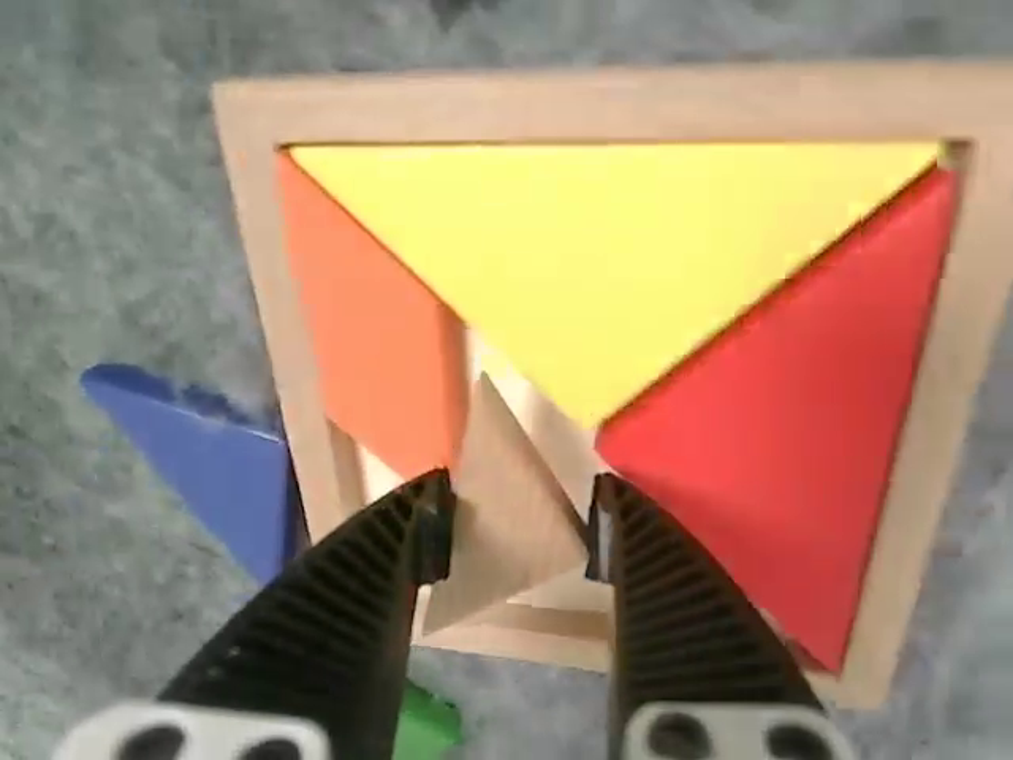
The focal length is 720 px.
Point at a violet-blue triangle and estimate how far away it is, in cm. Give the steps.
Pixel: (192, 453)
Opposite edges: (143, 369), (295, 541)
Apparent size = √((295 − 143)² + (541 − 369)²) = 230 px
Real size ≈ 5.3 cm
Depth = focal length × real size / apparent size = 720 × 5.3 / 230 = 16.6 cm
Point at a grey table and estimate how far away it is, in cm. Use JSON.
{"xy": [95, 190], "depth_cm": 13.9}
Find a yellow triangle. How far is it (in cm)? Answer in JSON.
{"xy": [618, 254], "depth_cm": 11.8}
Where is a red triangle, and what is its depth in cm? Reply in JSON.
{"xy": [793, 444], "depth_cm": 12.9}
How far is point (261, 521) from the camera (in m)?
0.169
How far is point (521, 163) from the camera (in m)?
0.115
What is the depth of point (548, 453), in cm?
14.4
